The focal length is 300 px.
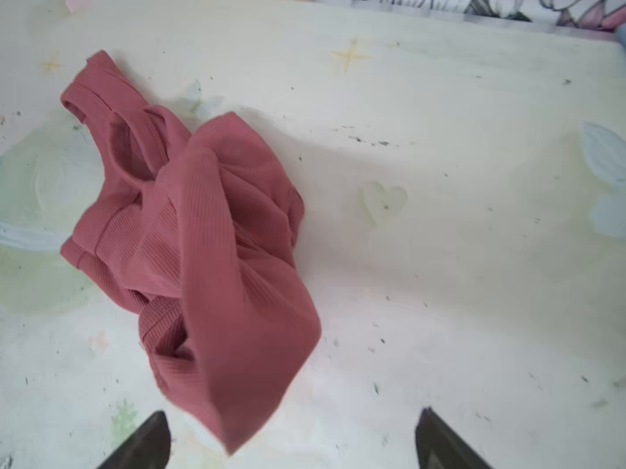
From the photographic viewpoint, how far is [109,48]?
1.057ft

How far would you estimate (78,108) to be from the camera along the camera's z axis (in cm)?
28.4

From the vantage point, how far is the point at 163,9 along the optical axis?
0.330 m

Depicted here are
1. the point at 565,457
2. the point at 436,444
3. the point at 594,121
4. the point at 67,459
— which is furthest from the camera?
the point at 594,121

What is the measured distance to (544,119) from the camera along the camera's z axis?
0.251 m

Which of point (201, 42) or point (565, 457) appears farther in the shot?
point (201, 42)

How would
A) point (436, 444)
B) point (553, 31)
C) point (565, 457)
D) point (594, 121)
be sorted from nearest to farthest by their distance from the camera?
point (436, 444), point (565, 457), point (594, 121), point (553, 31)

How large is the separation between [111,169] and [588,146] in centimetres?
38.1

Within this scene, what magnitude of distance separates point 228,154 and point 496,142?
208 mm

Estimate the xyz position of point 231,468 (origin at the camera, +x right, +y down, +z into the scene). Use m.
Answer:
(-0.058, 0.155, 0.196)

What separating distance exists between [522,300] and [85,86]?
16.10 inches

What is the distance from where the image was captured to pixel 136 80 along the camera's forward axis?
30.6 cm

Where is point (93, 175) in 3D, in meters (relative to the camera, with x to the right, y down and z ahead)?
(-0.213, -0.053, 0.277)

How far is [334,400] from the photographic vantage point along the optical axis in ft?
0.670

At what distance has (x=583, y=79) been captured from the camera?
25.8 cm

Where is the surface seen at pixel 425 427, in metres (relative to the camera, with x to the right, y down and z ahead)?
(0.032, 0.052, 0.085)

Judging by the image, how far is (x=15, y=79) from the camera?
1.065 ft

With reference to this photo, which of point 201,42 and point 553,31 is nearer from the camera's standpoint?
point 553,31

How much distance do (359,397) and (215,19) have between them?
1.185 feet

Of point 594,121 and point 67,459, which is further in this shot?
point 594,121

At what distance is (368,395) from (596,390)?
14.2cm

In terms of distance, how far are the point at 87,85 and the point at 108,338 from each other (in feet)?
0.736

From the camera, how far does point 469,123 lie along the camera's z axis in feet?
0.840
